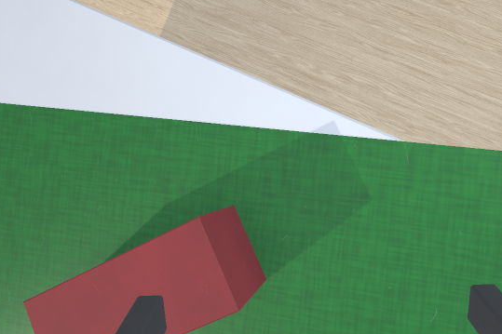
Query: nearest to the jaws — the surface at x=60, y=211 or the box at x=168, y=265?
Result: box
